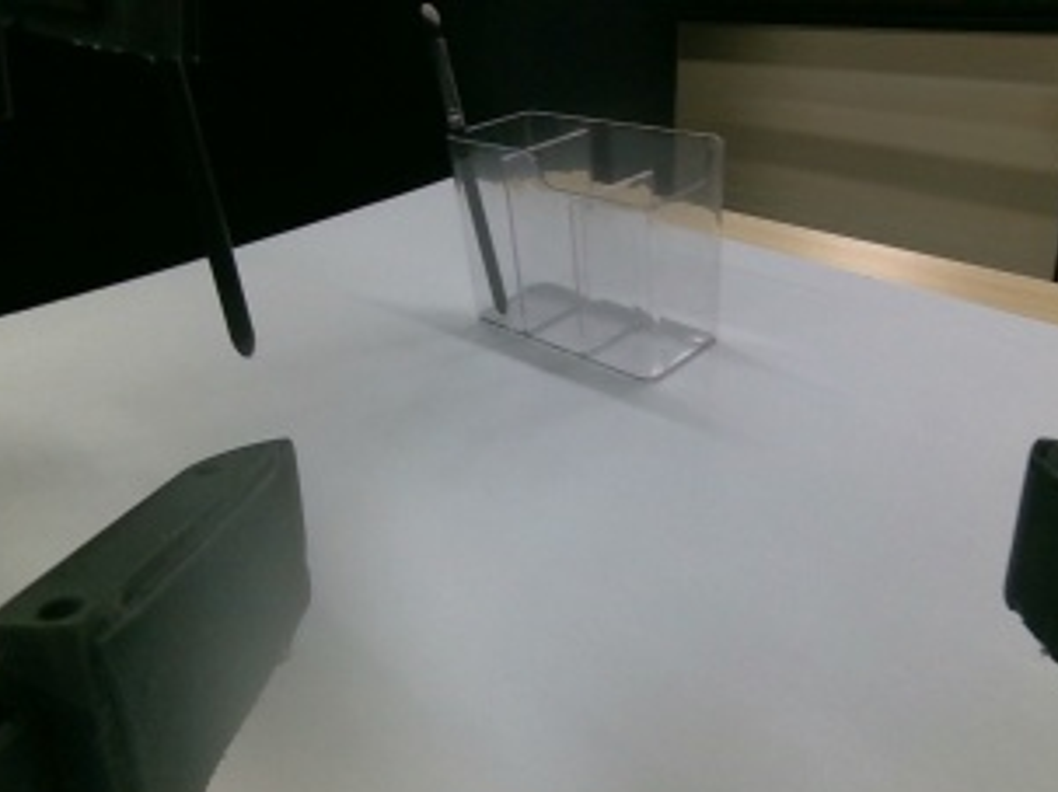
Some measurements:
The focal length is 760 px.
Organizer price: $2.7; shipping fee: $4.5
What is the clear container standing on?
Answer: The clear container is standing on a white tabletop.
Tell me the width of the organizer at (602,225) in the real world. A rough figure will do.
Answer: Approximately 13 centimetres.
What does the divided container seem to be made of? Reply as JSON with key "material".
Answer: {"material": "clear plastic"}
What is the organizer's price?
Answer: The organizer's price is $2.7.
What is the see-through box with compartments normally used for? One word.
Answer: Storage
